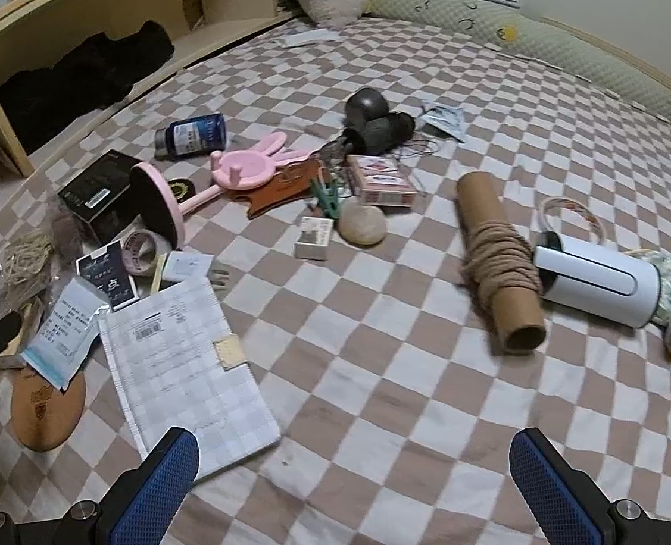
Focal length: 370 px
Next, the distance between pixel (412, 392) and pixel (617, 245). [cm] 31.6 centimeters
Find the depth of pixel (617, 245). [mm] 344 millimeters
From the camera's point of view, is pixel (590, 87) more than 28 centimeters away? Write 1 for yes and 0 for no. 1
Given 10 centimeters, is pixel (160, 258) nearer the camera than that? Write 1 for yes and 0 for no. 0
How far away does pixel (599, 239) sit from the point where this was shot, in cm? 35.0 centimeters
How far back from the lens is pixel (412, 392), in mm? 259 millimeters
